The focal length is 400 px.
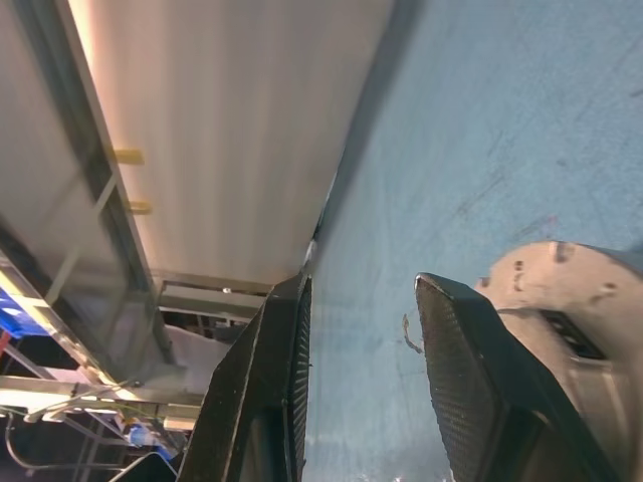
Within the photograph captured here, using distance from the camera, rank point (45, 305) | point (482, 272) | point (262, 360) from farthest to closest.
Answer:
point (45, 305)
point (482, 272)
point (262, 360)

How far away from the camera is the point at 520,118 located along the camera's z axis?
8.15 inches

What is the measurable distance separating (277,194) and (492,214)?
601 mm

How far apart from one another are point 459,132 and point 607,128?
12.6 centimetres

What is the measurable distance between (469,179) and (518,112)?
0.170ft

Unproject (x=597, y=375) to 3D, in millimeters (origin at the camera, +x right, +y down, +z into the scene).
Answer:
(70, 34, 97)

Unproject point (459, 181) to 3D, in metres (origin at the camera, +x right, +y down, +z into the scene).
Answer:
(0.096, -0.039, 0.264)

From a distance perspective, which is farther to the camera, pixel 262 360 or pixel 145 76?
pixel 145 76

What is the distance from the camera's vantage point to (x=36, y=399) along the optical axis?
88.5cm

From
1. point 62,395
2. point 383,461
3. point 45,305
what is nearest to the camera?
point 383,461

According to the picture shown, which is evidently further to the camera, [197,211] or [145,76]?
[197,211]

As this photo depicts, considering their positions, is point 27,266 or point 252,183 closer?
point 27,266

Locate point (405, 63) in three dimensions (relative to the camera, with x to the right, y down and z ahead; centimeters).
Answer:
(9.6, -18.7, 42.0)

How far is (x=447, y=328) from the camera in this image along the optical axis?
0.080 metres

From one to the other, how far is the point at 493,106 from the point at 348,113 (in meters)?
0.415

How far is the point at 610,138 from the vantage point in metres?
0.149

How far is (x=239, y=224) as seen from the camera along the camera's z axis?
0.872 m

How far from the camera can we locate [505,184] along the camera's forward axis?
0.212 m

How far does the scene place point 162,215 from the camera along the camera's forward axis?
87.2cm

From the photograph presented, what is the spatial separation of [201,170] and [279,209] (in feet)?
0.566

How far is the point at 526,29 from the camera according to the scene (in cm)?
21.3

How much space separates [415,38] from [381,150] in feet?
0.394

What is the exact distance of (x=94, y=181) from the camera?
0.696 meters
